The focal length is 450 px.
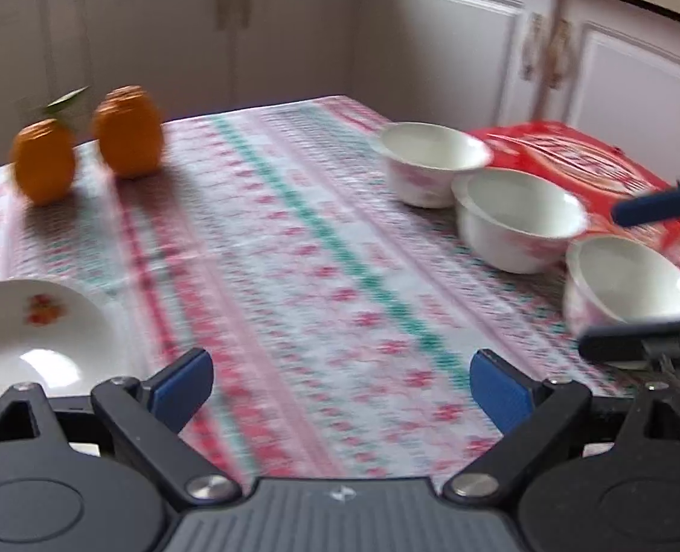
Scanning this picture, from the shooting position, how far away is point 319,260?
13.74 inches

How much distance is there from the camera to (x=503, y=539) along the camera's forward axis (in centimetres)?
4.7

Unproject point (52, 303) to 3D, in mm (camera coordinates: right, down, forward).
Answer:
(-176, 19, 236)

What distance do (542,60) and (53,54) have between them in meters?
1.054

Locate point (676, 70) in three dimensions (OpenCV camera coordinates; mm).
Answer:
(577, -340, 546)

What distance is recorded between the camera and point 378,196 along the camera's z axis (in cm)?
42.8

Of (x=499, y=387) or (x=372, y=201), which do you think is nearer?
(x=499, y=387)

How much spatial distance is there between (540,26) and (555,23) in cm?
3.3

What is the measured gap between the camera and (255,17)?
100.9 cm

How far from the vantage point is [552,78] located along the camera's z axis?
2.508 ft

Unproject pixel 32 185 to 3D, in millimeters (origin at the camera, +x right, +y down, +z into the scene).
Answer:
(-295, -82, 352)

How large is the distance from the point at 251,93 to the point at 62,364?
1.070 meters

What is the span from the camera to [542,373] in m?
0.271

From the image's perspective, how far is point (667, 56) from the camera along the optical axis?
1.801 ft

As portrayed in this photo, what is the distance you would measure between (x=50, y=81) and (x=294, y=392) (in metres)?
0.982

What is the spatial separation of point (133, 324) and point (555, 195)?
1.164 feet

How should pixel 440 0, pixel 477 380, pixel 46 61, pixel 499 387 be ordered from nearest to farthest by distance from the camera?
pixel 499 387
pixel 477 380
pixel 46 61
pixel 440 0

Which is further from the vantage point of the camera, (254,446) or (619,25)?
(619,25)

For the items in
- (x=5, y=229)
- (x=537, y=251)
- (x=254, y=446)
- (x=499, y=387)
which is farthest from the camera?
(x=5, y=229)

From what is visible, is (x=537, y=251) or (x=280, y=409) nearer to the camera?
(x=280, y=409)

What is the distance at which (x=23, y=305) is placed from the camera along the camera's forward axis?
9.21 inches

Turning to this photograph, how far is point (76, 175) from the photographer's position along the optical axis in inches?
15.35

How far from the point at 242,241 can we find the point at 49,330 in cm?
17.1
